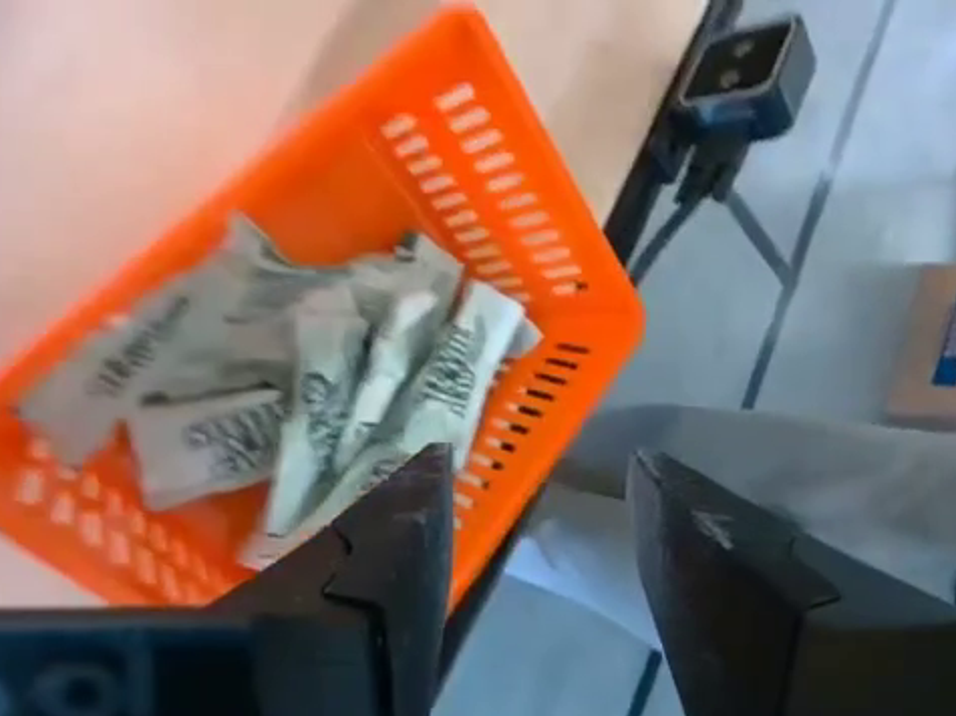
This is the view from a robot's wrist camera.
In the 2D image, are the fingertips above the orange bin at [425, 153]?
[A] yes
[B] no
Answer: [B] no
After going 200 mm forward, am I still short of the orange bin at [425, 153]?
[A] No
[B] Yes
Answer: [A] No
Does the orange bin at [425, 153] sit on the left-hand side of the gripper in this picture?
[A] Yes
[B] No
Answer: [A] Yes
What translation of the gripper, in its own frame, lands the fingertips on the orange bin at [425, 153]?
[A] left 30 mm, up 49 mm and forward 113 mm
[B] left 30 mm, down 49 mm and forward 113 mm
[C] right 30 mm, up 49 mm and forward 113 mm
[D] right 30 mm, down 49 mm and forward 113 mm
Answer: [A] left 30 mm, up 49 mm and forward 113 mm
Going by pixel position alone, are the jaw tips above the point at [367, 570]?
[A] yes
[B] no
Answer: [A] yes
